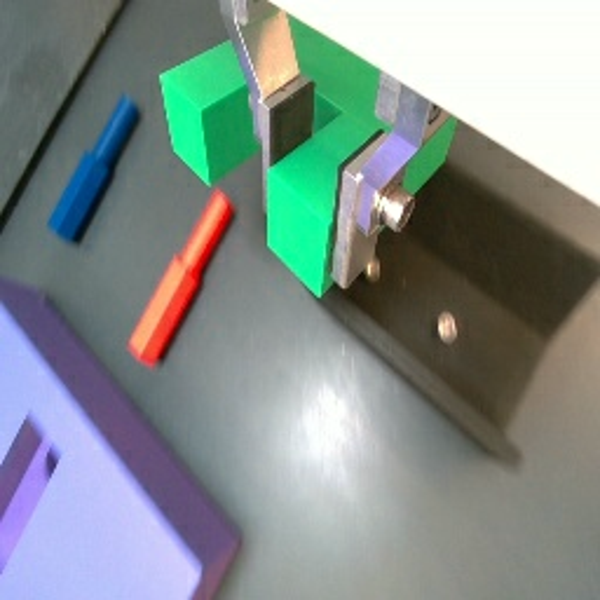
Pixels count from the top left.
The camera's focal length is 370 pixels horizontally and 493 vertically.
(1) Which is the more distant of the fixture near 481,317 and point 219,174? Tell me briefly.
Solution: Probably the fixture near 481,317.
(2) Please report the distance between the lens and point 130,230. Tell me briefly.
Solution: Approximately 29.2 cm.
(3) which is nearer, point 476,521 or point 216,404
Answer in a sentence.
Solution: Point 476,521 is nearer the lens.
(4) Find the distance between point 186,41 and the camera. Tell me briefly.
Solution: Somewhere near 30.9 cm.
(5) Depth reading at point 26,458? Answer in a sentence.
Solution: I'd estimate 23.6 cm.
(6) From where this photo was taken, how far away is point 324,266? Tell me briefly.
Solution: Somewhere near 14.0 cm.
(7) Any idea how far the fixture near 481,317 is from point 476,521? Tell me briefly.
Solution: About 8.5 cm, straight-line.
